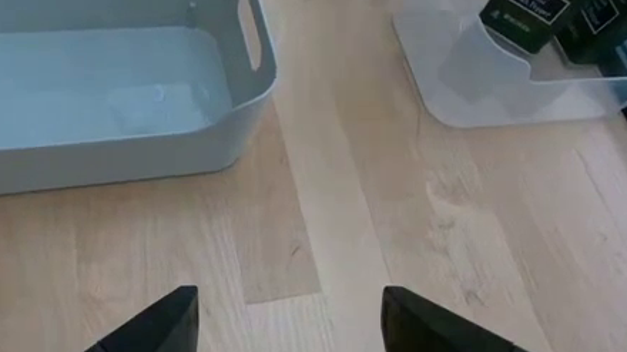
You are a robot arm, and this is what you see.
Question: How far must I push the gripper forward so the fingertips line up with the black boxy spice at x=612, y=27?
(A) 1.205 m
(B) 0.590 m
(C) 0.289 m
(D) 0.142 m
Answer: (C) 0.289 m

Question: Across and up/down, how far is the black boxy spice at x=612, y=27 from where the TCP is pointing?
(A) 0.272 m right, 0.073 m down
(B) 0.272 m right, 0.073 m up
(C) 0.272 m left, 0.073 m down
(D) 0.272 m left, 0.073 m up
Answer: (B) 0.272 m right, 0.073 m up

